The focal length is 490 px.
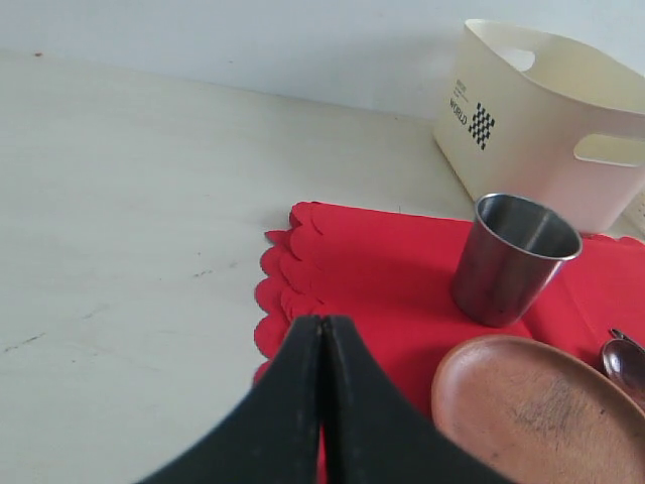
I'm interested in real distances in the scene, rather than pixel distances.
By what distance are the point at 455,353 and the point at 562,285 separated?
0.562 ft

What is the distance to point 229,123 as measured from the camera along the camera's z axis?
0.555 m

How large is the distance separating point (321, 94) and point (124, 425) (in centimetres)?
48.7

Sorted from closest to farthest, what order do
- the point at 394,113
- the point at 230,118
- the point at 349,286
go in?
the point at 349,286 < the point at 230,118 < the point at 394,113

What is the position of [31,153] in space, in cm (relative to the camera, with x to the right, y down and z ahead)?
(-24.9, -5.7, 43.3)

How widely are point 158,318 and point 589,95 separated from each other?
1.787ft

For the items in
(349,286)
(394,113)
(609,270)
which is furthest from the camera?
(394,113)

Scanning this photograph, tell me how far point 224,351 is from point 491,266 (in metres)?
0.187

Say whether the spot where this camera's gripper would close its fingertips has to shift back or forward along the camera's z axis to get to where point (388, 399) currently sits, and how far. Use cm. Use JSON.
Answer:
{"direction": "back", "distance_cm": 3.9}

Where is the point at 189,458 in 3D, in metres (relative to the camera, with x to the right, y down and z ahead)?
(-0.016, 0.030, 0.063)

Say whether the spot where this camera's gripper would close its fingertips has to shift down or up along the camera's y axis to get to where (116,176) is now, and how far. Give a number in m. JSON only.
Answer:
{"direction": "up", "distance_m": 0.069}

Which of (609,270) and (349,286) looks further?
(609,270)

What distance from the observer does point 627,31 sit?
62.5cm

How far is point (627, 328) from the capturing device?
1.330 ft

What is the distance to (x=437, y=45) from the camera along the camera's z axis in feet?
2.034

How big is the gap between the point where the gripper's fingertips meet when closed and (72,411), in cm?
20.2

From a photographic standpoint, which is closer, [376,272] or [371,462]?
[371,462]

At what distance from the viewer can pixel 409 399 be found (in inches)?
11.88

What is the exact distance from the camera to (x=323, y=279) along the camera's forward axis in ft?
1.219

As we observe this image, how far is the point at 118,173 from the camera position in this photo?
434mm

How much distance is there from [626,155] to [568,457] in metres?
0.306

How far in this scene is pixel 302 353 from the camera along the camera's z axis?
0.312 feet

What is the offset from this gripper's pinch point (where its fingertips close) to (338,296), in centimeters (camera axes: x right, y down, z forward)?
(1.1, 2.4, 24.1)

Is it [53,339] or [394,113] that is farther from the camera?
[394,113]

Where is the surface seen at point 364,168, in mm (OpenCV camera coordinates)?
(47, -55, 535)

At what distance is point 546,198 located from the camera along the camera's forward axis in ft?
1.514

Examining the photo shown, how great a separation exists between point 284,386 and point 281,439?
0.051 ft
